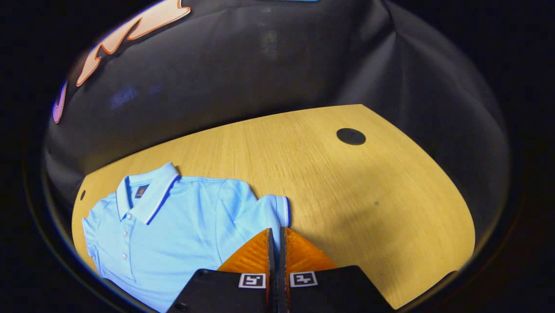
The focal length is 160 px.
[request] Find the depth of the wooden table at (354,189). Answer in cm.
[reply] 17.5
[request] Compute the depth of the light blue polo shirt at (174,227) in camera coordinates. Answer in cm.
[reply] 14.6
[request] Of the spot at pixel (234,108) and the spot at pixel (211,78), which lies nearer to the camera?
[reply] spot at pixel (211,78)
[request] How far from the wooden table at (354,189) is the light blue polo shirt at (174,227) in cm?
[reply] 23.7
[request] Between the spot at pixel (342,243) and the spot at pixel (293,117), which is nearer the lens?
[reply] spot at pixel (342,243)
